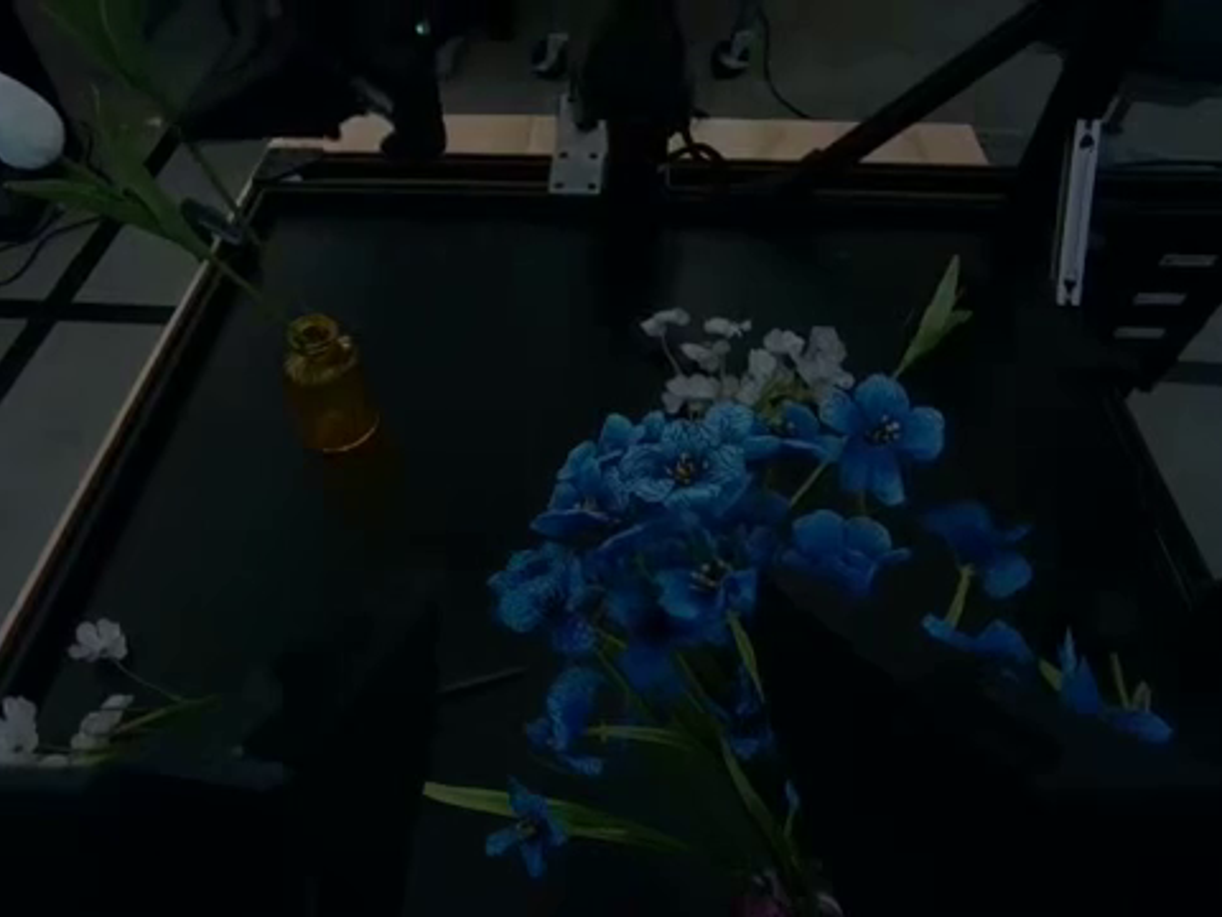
The real width of the amber vase is roughly 2.1 inches.
Taking its longest dimension, the amber vase measures about 4.0 inches.
The amber vase lies at roughly 22.5 inches from the camera.
